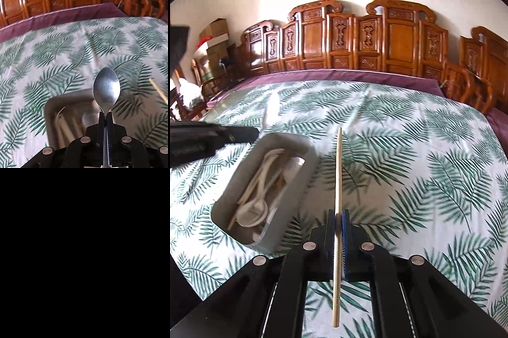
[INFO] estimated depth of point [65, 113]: 0.27 metres
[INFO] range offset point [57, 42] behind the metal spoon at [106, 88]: 0.31 metres
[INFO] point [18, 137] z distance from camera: 0.25 metres
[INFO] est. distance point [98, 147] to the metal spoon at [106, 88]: 0.08 metres
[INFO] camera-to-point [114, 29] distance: 0.48 metres
